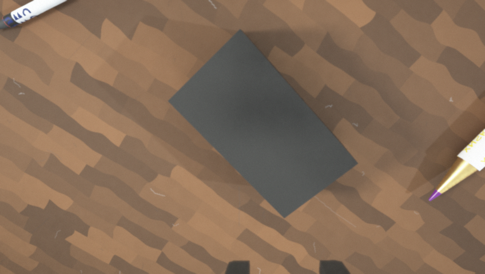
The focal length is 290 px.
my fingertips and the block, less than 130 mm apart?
yes
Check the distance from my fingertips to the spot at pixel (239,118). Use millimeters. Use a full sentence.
Measured at the fingertips, my distance to the spot at pixel (239,118) is 90 mm.
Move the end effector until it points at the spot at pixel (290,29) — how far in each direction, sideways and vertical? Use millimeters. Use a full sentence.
The alignment correction needed for the spot at pixel (290,29) in the tool frame is 14 mm right and 77 mm up.
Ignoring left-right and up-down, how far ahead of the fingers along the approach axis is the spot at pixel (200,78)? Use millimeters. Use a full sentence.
Only counting the approach direction, the spot at pixel (200,78) is forward of the fingertip plane by 84 mm.
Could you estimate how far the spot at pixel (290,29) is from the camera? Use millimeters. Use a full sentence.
From the look of it, the spot at pixel (290,29) is 187 mm from the camera.
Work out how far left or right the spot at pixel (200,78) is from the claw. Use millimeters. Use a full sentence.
To be in line with the spot at pixel (200,78), the fingertips should slide 39 mm left.
